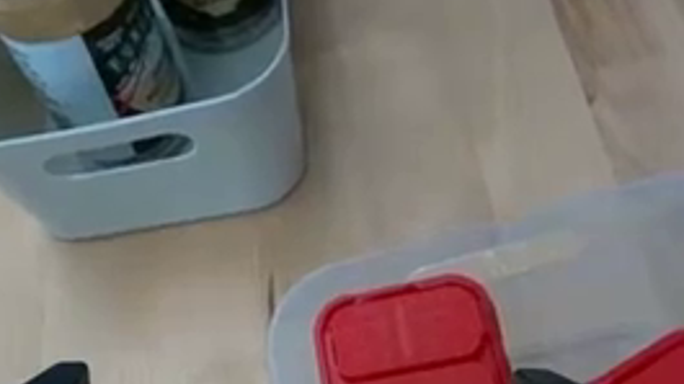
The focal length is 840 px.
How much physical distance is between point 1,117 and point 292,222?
0.134 m

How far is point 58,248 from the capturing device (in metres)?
0.359

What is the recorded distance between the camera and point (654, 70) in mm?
368

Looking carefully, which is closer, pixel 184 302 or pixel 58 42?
pixel 58 42

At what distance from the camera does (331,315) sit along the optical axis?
233 millimetres

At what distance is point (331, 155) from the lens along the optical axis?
366 mm

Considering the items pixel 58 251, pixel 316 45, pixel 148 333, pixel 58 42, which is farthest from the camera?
pixel 316 45

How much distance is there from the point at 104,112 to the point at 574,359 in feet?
0.660

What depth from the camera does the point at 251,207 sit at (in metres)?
0.346

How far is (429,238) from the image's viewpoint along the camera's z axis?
1.111ft

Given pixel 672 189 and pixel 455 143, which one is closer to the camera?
pixel 672 189

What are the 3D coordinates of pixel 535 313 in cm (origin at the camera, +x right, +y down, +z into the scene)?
(6.9, 4.5, 31.6)

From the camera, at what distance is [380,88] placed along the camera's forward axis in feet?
1.253

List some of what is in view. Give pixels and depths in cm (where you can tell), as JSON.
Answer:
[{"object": "clear tray", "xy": [662, 240]}, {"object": "light grey tray", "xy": [143, 176], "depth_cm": 31.5}]

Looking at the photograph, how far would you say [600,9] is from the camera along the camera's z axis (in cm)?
39.0

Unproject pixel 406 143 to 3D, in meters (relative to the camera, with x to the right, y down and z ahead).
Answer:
(0.025, -0.020, 0.365)

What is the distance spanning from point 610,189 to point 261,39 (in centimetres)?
16.9
